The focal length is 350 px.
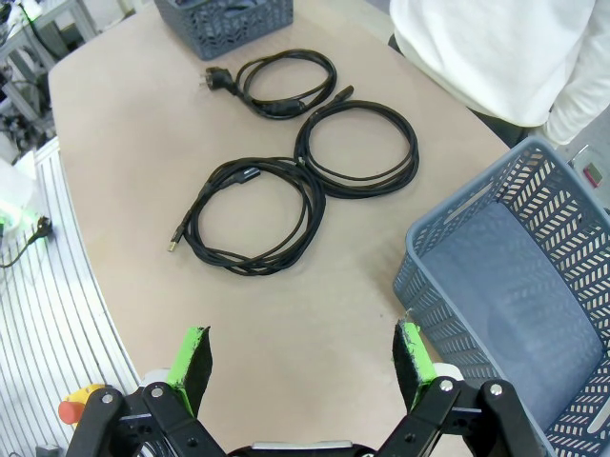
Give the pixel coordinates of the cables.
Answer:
(315, 200)

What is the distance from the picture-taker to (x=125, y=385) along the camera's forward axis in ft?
1.601

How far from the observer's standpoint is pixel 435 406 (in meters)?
0.087

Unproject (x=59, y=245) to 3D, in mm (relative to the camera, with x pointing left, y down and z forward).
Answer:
(513, 19, 594)

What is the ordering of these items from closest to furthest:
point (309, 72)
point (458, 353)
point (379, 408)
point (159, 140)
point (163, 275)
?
1. point (458, 353)
2. point (379, 408)
3. point (163, 275)
4. point (159, 140)
5. point (309, 72)

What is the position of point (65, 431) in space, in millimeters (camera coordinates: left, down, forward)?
(442, 361, 449)

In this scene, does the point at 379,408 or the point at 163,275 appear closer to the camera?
the point at 379,408

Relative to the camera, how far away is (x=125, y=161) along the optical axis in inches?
18.85

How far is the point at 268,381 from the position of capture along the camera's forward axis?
1.155ft

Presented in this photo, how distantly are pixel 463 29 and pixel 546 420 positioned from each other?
535 mm

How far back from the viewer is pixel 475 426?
0.091 m

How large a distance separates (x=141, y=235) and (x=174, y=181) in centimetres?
8.9

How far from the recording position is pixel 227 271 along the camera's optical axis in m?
0.403

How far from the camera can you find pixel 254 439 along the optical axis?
1.074ft

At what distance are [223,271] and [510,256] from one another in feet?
1.173

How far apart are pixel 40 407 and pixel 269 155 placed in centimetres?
64.1

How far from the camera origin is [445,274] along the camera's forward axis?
381 mm
